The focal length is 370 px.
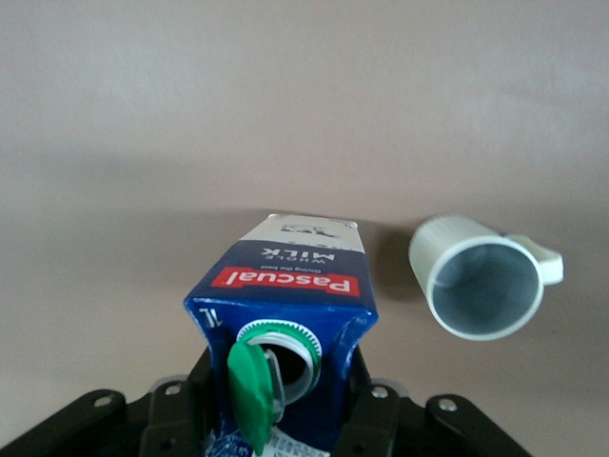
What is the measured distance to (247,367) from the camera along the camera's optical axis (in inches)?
4.68

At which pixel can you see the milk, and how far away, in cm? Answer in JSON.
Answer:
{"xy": [286, 287], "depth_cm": 14.2}

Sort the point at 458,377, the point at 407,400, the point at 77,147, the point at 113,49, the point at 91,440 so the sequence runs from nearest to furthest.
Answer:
the point at 91,440 < the point at 407,400 < the point at 113,49 < the point at 77,147 < the point at 458,377

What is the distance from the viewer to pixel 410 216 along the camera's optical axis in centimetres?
35.9

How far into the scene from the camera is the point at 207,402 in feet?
0.418

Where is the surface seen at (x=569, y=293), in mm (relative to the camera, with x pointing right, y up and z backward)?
(262, -61, -365)

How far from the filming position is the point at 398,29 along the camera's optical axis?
31.8 cm

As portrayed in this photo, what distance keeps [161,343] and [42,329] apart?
0.145 meters

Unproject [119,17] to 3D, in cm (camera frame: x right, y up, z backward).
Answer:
(-17.2, 19.6, -33.3)

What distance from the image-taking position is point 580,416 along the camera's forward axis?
0.401 m

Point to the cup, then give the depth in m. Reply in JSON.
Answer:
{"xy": [481, 280], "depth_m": 0.352}

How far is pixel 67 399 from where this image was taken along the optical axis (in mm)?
452

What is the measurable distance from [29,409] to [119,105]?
40.0cm

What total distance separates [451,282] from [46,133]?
1.422ft

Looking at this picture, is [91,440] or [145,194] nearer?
[91,440]

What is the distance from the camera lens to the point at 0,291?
16.49 inches

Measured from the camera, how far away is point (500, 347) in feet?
1.269

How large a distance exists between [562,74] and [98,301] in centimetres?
51.3

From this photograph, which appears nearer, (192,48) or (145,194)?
(192,48)
